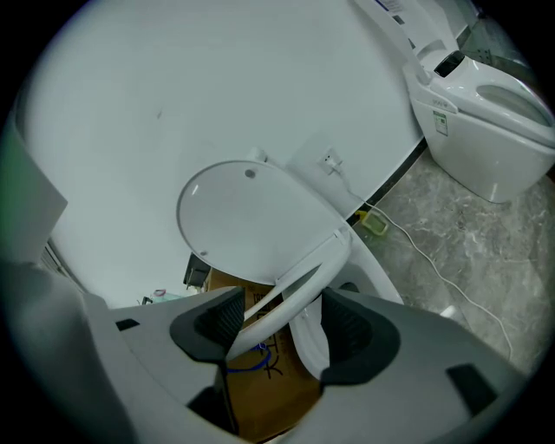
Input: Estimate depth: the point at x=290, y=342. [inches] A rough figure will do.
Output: Roughly 17 in
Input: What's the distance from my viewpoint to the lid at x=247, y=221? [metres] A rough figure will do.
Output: Roughly 0.31 m
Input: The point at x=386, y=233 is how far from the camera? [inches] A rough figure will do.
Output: Roughly 24 in
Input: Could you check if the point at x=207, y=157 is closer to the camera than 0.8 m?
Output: Yep
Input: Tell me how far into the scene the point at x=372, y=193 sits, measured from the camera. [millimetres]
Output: Roughly 652 mm
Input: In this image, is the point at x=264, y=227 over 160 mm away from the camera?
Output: Yep
